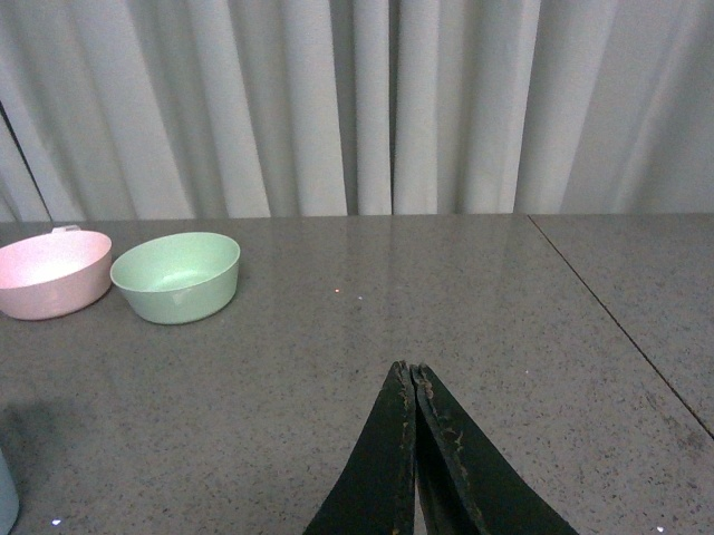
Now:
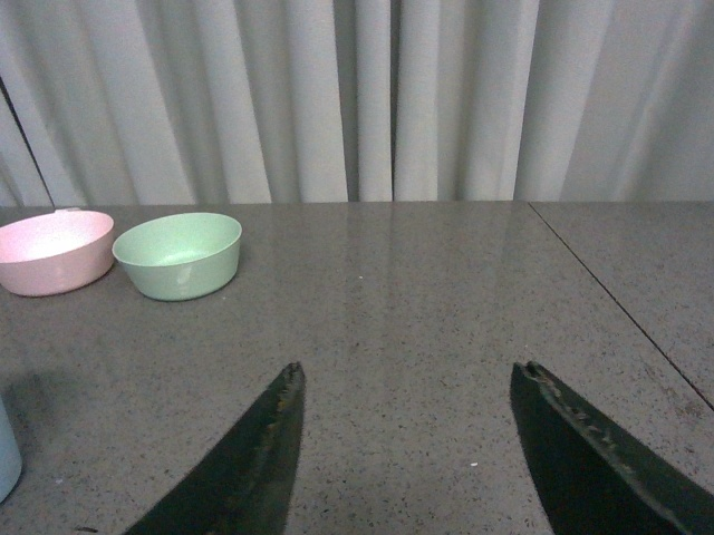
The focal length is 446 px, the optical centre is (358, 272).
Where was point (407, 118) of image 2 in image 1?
[406, 132]
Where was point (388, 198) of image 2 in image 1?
[388, 212]
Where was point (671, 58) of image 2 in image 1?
[672, 69]
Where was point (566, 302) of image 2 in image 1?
[566, 324]
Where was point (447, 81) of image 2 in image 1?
[447, 95]
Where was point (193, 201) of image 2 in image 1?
[192, 215]
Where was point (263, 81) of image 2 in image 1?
[261, 96]
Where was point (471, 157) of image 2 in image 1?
[471, 170]
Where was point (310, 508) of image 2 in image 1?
out of view
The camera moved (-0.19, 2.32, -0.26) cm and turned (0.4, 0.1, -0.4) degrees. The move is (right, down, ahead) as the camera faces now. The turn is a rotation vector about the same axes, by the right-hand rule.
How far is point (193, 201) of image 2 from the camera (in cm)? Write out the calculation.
Same point in image 1: (192, 215)
Lens distortion: small
With the camera's turn undone = (192, 215) rotated by (-0.4, -0.1, 0.4) degrees = (192, 217)
Disparity in y = 217 - 201 = 16 px
Pixels from centre = 217 - 272 = -55 px
Depth = (focal length · move down - pixels from centre · move ahead) / disparity = (446 · 2.32 - (-55) · (-0.26)) / 16 = (1034.72 - 14.3) / 16 = 1020.42 / 16 = 63.8 cm
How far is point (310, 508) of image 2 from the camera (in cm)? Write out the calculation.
Same point in image 1: out of view, so can't triangulate
Depth by eye ≈ 23.6 cm
